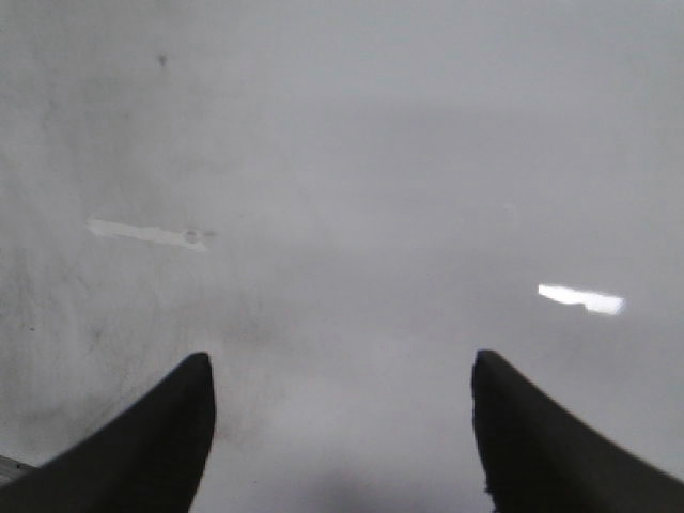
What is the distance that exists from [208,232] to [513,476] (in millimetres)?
188

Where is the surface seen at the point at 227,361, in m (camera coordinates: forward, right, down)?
(0.249, -0.057, 0.055)

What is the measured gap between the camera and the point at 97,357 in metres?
0.267

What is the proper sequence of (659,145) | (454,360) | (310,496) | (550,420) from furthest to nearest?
(310,496), (454,360), (659,145), (550,420)

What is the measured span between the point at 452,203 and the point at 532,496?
0.483ft

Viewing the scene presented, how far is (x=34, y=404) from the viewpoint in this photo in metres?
0.278

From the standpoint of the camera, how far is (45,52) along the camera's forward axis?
25.9 cm

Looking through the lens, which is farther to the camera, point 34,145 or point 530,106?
point 34,145

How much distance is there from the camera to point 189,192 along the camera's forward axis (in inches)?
9.65

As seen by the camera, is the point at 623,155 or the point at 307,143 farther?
the point at 307,143

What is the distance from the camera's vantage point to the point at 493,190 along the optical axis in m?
0.211

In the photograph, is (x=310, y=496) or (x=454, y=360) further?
(x=310, y=496)

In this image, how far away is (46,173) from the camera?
0.264 m

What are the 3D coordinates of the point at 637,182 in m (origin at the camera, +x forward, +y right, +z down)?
(0.197, 0.109, -0.024)

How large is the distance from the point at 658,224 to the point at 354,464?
0.161m

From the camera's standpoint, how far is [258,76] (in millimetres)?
233

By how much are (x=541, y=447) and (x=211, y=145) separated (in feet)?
0.662

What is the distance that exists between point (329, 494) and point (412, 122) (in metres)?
0.171

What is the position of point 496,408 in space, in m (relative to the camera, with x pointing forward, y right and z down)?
(0.095, 0.027, 0.029)

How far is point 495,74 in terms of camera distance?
208mm

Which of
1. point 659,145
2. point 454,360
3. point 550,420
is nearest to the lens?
point 550,420

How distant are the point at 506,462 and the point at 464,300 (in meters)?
0.130

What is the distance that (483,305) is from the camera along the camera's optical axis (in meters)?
0.216
